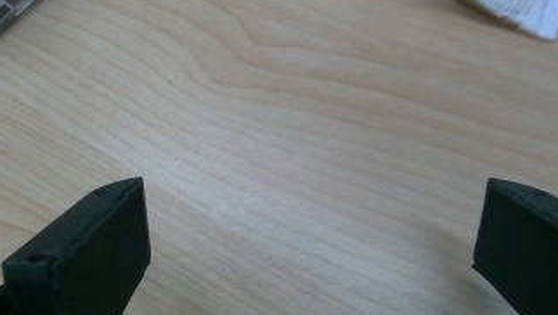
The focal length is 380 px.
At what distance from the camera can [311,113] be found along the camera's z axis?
14.0 cm

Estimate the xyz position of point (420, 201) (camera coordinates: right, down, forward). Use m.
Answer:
(0.045, 0.014, 0.121)

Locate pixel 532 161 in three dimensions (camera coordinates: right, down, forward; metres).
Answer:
(0.083, 0.001, 0.123)

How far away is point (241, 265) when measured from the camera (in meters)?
0.118

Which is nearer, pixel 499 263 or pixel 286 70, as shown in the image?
pixel 499 263

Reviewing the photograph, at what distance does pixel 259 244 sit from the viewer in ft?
0.394

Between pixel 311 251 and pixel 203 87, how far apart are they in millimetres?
78

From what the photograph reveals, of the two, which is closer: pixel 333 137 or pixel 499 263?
pixel 499 263

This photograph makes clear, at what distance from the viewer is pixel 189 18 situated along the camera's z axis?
17.2cm

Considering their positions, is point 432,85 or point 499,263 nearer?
point 499,263

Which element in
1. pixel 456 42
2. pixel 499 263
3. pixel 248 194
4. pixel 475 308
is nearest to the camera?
pixel 499 263

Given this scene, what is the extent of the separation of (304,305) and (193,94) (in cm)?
9.0

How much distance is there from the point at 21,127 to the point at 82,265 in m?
0.119

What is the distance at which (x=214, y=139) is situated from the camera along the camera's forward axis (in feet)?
0.458

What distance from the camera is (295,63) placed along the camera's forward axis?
152 millimetres

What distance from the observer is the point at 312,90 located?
145mm

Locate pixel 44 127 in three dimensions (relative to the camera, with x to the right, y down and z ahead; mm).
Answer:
(-96, -12, 152)

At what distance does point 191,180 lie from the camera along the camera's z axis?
0.133 metres

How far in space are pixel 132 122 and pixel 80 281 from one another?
0.094 m

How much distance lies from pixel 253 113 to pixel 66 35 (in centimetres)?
10.4

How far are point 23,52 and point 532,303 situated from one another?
0.212 meters

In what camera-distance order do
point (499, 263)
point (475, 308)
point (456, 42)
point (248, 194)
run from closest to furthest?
point (499, 263) → point (475, 308) → point (248, 194) → point (456, 42)

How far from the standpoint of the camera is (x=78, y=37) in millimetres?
174
